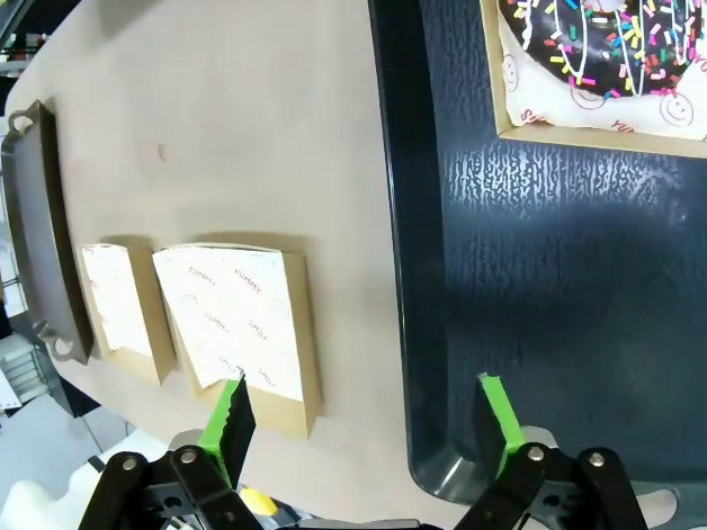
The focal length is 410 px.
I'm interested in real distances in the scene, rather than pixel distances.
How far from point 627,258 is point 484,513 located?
0.522 feet

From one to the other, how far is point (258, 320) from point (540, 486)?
26.3 centimetres

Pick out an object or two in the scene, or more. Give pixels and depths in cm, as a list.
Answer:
- sprinkled dark donut (600, 42): 12.0 cm

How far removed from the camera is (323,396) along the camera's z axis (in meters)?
0.302

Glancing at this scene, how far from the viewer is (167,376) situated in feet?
1.236

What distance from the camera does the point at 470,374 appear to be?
0.754ft

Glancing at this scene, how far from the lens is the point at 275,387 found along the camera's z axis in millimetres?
324

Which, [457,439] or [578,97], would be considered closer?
[578,97]

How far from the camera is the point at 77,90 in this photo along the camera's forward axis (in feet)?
1.250

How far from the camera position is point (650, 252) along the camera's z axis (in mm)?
164

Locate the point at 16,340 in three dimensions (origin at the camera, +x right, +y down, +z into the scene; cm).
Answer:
(-148.0, 32.0, 132.7)

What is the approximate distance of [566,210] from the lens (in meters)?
0.181

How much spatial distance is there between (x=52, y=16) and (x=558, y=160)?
7.500 ft

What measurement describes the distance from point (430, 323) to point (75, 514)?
72.8 centimetres

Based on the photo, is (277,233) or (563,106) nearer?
(563,106)

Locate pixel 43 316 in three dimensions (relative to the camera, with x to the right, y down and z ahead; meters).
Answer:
(-0.595, 0.096, 0.618)

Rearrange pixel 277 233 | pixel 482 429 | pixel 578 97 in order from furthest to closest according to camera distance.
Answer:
pixel 277 233 → pixel 578 97 → pixel 482 429

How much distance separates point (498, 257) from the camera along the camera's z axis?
205 mm
